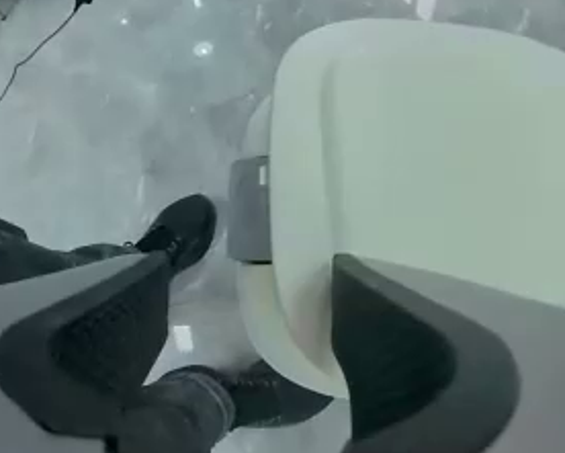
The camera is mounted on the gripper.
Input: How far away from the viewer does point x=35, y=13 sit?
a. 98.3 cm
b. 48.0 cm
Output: a
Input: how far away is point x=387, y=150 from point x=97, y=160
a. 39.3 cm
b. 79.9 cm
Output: b
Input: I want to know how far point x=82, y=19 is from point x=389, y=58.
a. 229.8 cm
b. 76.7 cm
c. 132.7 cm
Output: c
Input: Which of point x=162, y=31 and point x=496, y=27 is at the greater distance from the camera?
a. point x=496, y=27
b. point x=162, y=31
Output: b
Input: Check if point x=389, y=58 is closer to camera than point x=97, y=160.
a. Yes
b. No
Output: a
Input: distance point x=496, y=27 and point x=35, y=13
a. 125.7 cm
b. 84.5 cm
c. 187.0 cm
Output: c
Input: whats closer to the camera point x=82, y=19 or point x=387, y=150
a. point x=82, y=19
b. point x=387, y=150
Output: b
